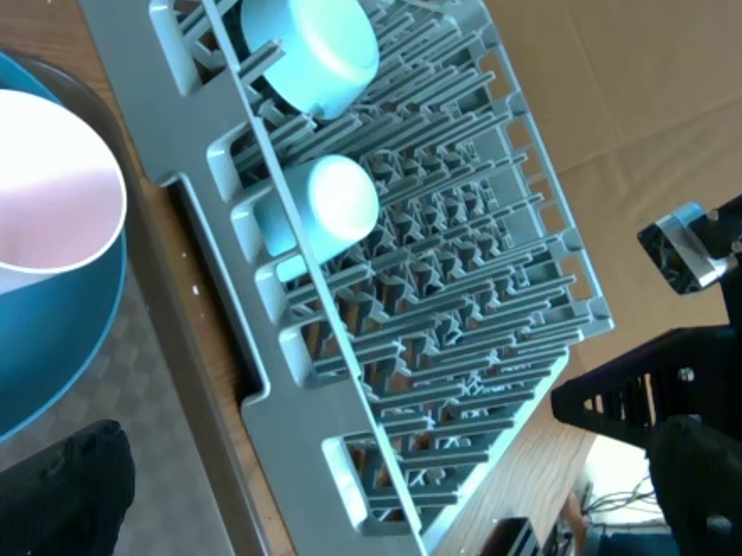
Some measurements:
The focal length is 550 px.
> Fingertips to the light-blue bowl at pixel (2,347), what's the distance?
(A) 45 mm
(B) 78 mm
(C) 240 mm
(D) 137 mm
(C)
